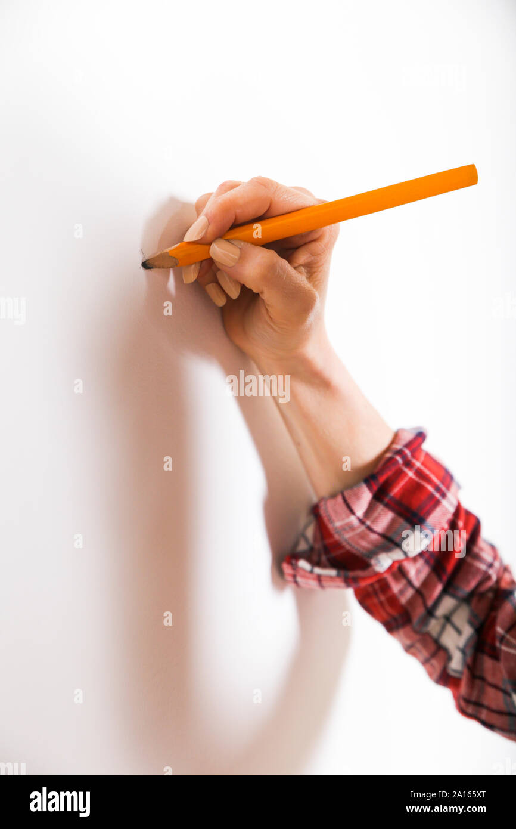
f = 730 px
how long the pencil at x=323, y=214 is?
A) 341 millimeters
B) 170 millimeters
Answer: B
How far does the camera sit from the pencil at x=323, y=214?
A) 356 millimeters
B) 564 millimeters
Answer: A
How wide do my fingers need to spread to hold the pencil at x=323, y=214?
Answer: 10 millimeters
